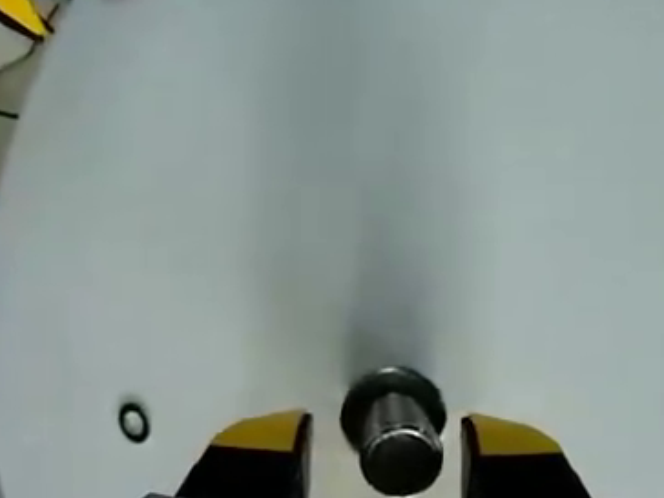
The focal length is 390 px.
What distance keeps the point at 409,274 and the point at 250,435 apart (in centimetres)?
8.8

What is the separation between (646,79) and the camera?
157 mm

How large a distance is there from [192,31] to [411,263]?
7.41 inches

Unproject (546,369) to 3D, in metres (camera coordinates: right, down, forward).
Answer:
(0.085, 0.049, 0.134)

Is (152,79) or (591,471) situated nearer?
(591,471)

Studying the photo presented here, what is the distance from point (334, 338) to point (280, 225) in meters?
0.05

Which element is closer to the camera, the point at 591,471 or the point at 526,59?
the point at 591,471

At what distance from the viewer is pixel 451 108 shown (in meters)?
0.17

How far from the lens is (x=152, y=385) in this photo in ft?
0.50

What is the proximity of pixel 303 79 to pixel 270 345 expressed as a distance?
0.12m

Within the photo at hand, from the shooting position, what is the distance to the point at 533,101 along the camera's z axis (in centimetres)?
16.1

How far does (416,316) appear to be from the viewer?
146 mm

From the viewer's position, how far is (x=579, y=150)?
152mm

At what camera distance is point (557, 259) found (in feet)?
0.47

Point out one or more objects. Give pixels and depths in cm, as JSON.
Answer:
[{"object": "upright bolt", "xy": [396, 424], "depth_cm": 7.7}]

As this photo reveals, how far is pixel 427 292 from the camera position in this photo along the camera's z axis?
0.484ft

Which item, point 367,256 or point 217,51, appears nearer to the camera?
point 367,256

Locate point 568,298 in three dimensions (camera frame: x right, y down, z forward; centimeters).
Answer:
(9.8, 2.1, 13.9)
